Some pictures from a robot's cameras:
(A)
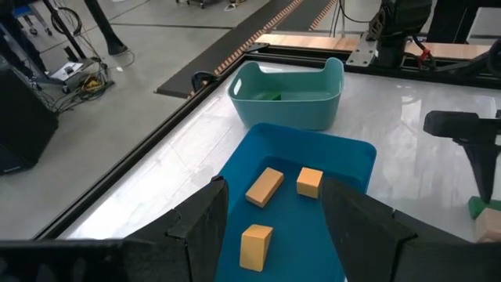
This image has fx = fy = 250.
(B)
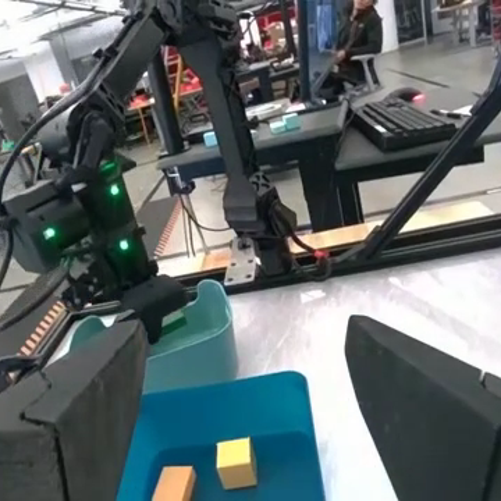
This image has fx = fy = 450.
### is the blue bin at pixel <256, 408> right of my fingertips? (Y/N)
Y

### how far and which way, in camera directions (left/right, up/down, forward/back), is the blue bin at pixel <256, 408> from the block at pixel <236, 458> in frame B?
2.4 cm to the right / 2.8 cm up / 4.9 cm forward

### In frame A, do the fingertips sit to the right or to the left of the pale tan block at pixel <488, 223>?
left

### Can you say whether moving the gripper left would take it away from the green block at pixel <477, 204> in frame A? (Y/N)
Y

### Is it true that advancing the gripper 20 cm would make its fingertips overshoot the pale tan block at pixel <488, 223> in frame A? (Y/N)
Y

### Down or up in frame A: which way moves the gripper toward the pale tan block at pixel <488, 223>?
down

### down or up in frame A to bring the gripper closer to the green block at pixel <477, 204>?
down

